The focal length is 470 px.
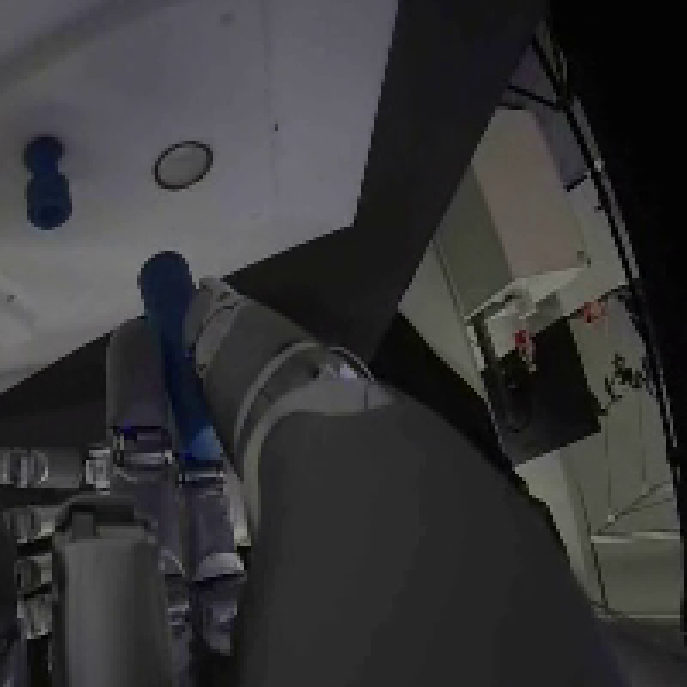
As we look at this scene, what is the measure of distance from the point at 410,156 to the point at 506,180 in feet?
4.655

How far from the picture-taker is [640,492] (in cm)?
313.0

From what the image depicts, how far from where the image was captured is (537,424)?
1.567 meters

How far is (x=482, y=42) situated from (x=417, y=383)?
45.98 inches

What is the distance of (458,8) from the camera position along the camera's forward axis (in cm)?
16.5

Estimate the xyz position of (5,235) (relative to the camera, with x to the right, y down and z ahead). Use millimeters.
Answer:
(-117, -38, 139)

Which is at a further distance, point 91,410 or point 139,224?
point 91,410

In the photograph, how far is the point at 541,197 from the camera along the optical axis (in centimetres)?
161.5

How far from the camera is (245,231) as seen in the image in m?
0.229

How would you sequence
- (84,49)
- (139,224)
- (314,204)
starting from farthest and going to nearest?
(314,204)
(139,224)
(84,49)

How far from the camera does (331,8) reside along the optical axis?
0.466 ft

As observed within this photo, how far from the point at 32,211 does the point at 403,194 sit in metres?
0.208

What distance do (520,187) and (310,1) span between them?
158.9 centimetres

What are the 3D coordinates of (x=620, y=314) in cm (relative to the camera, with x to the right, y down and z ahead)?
(184.5, -24.4, 287.8)

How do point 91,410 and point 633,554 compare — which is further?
point 633,554

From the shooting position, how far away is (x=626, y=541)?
10.752 ft

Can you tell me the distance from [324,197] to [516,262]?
1.318 m

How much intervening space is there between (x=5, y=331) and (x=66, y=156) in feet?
0.322

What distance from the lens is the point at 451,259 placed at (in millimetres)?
1526

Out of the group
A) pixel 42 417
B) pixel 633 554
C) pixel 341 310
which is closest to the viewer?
pixel 42 417

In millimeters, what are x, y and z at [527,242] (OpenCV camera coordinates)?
(601, -286, 1495)

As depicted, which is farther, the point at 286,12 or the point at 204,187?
the point at 204,187

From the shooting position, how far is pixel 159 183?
0.536ft
